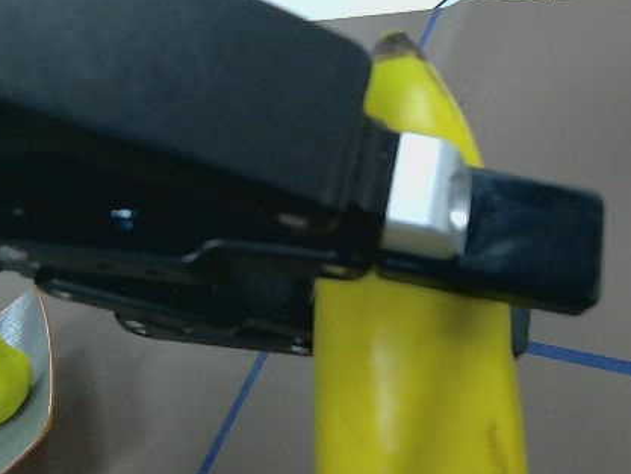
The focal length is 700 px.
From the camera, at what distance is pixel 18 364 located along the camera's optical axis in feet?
2.315

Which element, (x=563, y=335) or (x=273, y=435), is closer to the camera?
(x=563, y=335)

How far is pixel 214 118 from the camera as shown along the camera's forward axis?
9.4 centimetres

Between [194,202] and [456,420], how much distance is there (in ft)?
0.189

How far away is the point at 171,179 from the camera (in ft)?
0.321

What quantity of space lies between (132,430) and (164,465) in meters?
0.062

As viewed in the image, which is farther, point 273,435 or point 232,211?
point 273,435

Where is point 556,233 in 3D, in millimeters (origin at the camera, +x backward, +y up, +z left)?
(-118, 1, -41)

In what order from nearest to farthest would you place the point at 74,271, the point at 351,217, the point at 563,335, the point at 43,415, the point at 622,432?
the point at 351,217
the point at 74,271
the point at 622,432
the point at 563,335
the point at 43,415

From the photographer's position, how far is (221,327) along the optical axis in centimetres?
17.0

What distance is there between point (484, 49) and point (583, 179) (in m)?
0.224

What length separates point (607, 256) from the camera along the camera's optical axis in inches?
20.64

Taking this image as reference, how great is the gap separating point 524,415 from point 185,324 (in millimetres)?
377

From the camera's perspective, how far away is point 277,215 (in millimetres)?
102

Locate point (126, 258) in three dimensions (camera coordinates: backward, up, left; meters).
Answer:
(-0.127, -0.004, 0.034)

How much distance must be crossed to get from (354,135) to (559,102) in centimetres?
59.2

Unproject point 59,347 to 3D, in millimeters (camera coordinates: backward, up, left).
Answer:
(-804, -123, 285)

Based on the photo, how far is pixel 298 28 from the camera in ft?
0.325

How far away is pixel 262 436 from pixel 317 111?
1.737 feet

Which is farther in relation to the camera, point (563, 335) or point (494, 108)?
point (494, 108)

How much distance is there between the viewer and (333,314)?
13.4cm

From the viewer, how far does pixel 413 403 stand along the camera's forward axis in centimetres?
12.1

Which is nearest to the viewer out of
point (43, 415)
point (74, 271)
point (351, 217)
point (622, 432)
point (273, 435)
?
point (351, 217)
